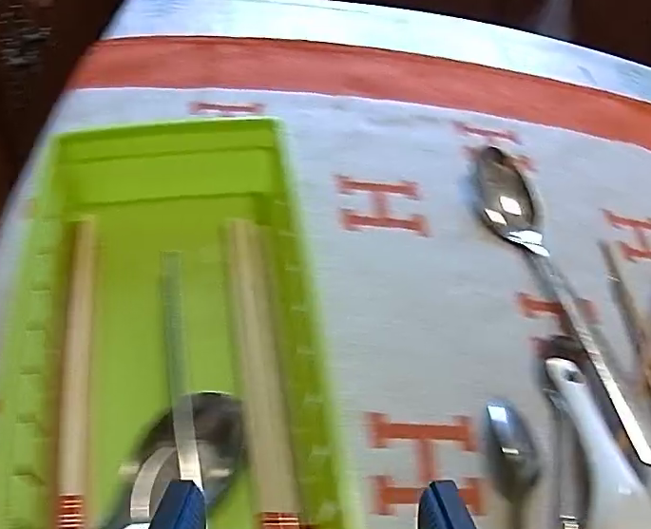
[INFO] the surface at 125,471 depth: 20.2 centimeters
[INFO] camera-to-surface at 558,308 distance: 29.2 centimeters
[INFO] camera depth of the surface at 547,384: 25.9 centimeters
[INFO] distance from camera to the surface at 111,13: 84.6 centimeters
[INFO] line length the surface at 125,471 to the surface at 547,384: 19.2 centimeters
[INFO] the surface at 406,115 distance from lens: 38.8 centimeters
